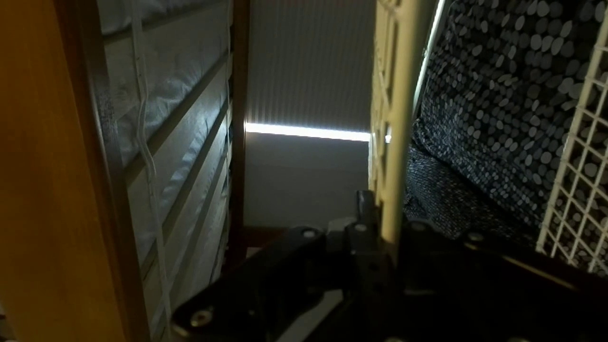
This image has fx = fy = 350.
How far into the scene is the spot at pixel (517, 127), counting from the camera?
Looks like 74.6 cm.
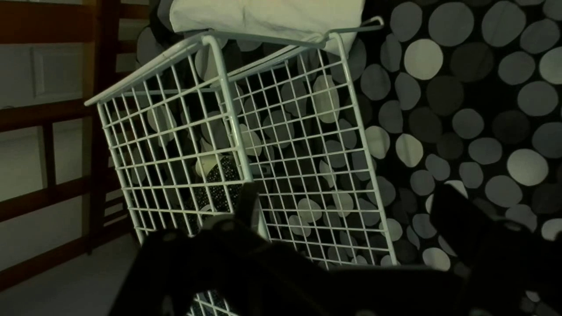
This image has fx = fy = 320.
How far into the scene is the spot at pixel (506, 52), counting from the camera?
Looks like 42.0 cm.
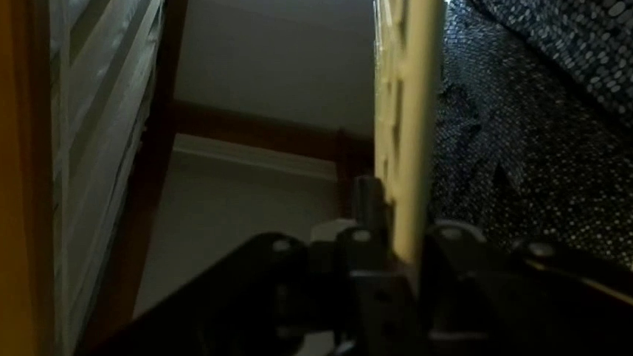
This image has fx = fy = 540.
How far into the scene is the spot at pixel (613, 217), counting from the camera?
Looks like 61.8 cm.
